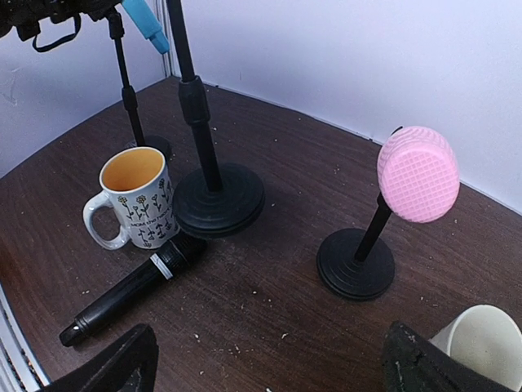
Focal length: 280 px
To get the flowered mug over to the pink microphone at [418, 171], would it have to go right or left in the image? Right.
Should the black stand at [356, 265] go down or up in the frame in order to reach the flowered mug? Up.
right or left: where does the pink microphone at [418, 171] have to go to get to the black microphone at [183, 249]? Left.
In the picture, does the black stand at [356, 265] sit to the left or to the right of the jaws of the gripper? Right.
The pink microphone at [418, 171] is where the black stand at [356, 265] needs to go. Does it have to move closer to the camera or farther from the camera? Closer.
In terms of distance from the camera, is the pink microphone at [418, 171] closer or farther than the black microphone at [183, 249]? Closer.
With respect to the black stand at [356, 265], does the pink microphone at [418, 171] appear down or up in the frame? Up.
